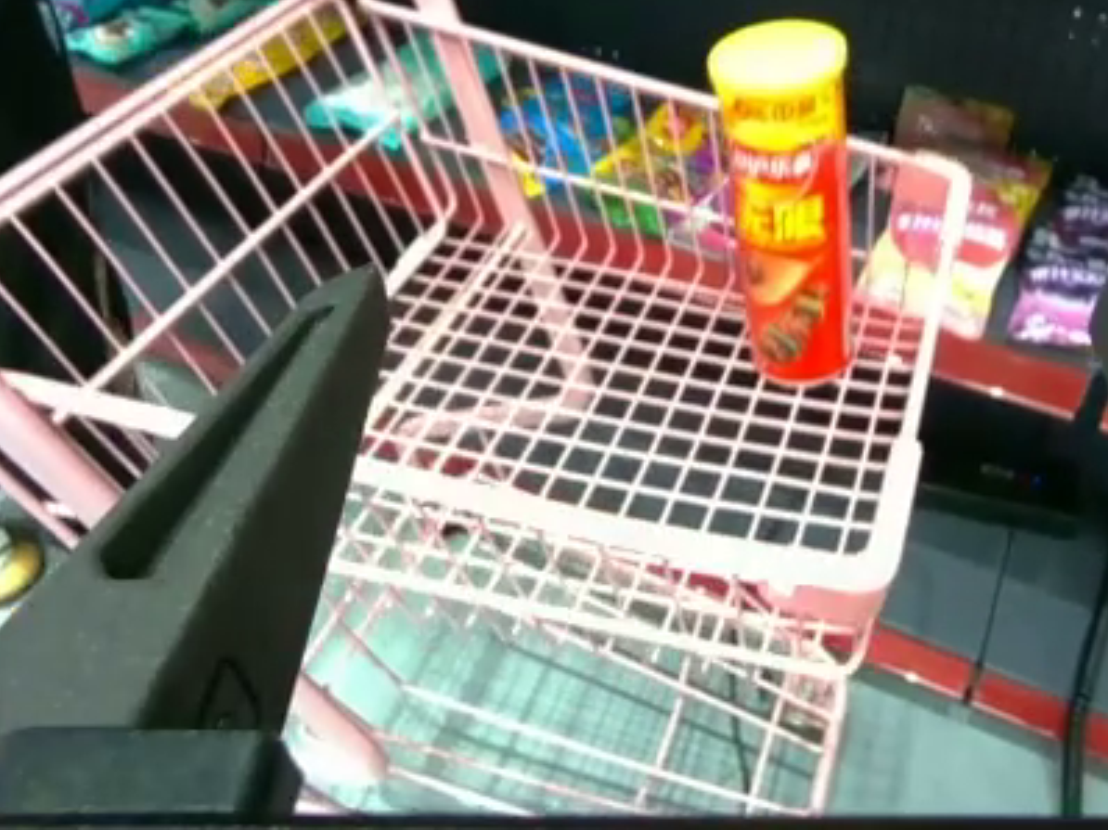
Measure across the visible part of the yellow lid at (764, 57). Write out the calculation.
Real size ≈ 6.9 cm
Opposite edges: (708, 69), (844, 42)
Apparent size = √((844 − 708)² + (69 − 42)²) = 139 px
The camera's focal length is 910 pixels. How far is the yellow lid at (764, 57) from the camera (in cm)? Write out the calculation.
Depth = focal length × real size ÷ apparent size = 910 × 6.9 ÷ 139 = 45.2 cm
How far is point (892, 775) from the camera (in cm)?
99.2
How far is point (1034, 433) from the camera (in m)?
1.099
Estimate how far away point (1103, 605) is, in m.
0.989
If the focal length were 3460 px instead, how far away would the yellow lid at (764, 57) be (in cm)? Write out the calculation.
Depth = focal length × real size ÷ apparent size = 3460 × 6.9 ÷ 139 = 171.8 cm
